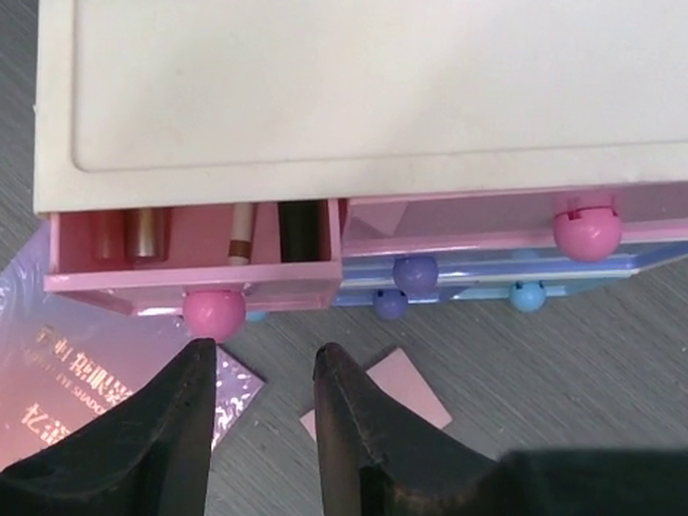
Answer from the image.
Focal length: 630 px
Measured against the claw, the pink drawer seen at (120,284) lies left.
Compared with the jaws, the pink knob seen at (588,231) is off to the right.
